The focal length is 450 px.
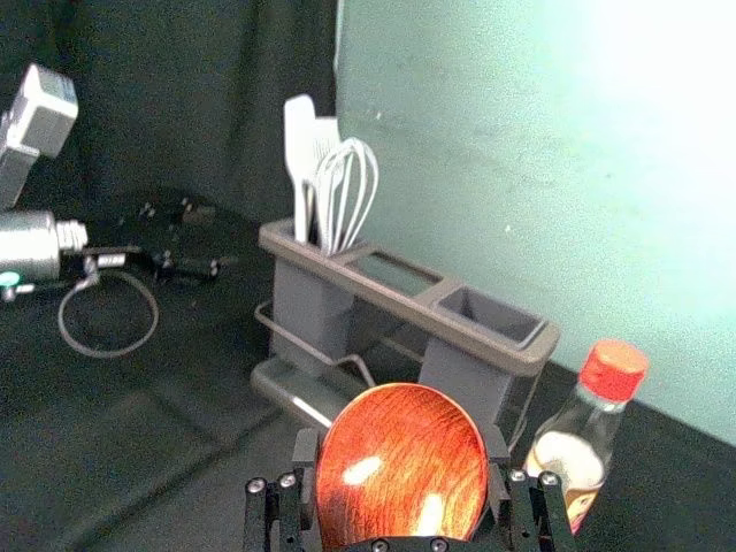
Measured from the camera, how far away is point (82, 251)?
0.384 meters

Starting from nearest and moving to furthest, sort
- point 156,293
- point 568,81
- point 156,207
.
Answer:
point 156,207 < point 156,293 < point 568,81

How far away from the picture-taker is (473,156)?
0.820 meters

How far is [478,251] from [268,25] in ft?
1.882

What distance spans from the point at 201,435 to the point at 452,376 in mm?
220

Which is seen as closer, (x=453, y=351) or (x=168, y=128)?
(x=453, y=351)

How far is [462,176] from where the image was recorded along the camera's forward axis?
0.844 meters

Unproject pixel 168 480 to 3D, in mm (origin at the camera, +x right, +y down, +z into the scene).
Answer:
(-151, 154, 341)

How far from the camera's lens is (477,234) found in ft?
2.827

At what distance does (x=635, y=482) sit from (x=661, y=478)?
2.8cm

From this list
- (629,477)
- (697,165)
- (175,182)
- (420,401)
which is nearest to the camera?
(420,401)

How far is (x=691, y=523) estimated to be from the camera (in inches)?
14.44

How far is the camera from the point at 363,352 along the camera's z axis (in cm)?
50.5

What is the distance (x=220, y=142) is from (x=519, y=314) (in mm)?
764

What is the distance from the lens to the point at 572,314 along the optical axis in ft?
2.629

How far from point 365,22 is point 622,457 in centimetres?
83.2

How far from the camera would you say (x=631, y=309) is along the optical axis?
2.430 ft

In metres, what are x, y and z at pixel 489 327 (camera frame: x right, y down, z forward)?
(0.086, 0.035, 0.318)

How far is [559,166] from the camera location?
74.0cm

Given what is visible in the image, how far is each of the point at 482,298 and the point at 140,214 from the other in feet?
1.087

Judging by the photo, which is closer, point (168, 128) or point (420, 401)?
point (420, 401)

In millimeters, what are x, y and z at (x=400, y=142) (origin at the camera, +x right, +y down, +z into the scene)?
(66, -268, 898)
